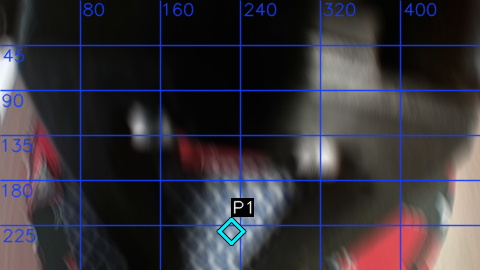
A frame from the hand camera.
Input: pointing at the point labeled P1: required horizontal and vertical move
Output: Correction is 0.3 centimetres to the right and 4.3 centimetres up.
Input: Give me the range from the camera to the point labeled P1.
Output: Looks like 5.6 centimetres.
